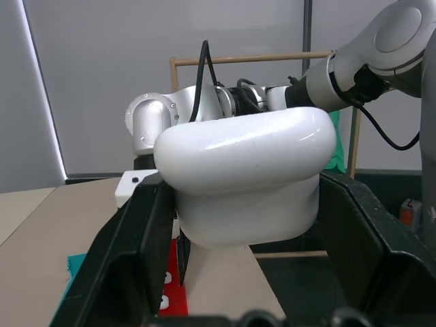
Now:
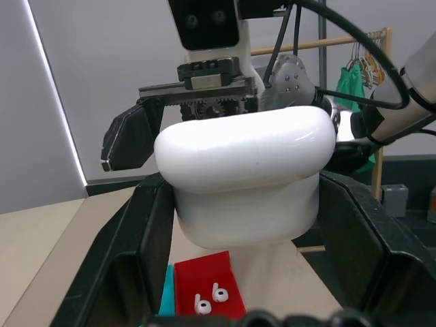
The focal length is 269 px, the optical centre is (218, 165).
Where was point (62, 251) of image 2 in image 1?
[23, 235]
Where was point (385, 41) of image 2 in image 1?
hidden
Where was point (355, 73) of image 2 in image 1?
hidden
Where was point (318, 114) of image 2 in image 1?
on the gripper
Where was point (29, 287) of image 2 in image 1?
out of view
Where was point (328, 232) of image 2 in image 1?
on the gripper
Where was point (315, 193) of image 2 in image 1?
on the gripper
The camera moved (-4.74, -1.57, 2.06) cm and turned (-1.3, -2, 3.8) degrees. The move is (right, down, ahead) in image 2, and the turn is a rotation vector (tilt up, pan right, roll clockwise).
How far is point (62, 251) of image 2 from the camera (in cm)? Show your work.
Same point in image 1: (23, 235)
Lens distortion: too large to triangulate
Depth ~ 46.4 cm
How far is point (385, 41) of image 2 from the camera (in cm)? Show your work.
Same point in image 1: hidden, so can't triangulate
Depth ~ 89.0 cm
